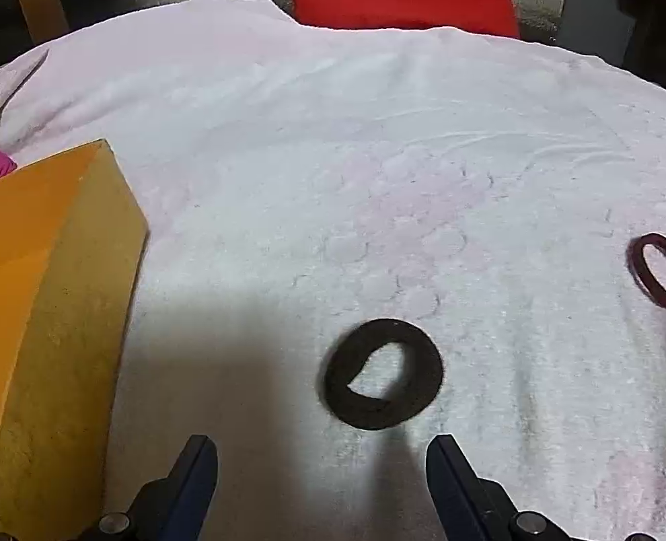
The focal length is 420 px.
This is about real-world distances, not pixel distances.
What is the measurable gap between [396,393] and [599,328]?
0.104 m

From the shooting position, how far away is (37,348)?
10.7 cm

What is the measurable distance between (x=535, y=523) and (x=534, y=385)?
0.089 m

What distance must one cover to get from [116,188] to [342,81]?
25.0 cm

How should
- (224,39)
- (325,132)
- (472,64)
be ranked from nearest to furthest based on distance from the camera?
(325,132)
(472,64)
(224,39)

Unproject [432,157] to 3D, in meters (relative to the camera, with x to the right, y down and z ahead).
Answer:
(0.063, -0.074, 0.253)

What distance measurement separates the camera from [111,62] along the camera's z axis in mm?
426

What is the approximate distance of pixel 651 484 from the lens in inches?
4.38

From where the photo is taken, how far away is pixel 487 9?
59.4 cm

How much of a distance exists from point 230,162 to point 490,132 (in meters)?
0.184

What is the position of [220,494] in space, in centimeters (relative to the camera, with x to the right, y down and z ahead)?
(-4.0, 7.8, 12.7)

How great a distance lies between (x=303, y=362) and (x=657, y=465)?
0.519ft

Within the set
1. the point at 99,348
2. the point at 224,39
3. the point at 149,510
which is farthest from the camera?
the point at 224,39

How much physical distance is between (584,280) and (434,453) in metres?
0.134

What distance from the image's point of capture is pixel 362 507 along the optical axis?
122 millimetres

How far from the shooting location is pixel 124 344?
17.5 cm

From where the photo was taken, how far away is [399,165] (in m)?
0.248

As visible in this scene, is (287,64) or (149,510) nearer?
(149,510)

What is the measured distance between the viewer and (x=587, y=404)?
0.455 ft

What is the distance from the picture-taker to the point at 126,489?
128 mm

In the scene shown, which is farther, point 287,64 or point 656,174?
point 287,64

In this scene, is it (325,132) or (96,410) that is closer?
(96,410)

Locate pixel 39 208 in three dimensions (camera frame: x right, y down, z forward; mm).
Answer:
(-165, -42, 191)
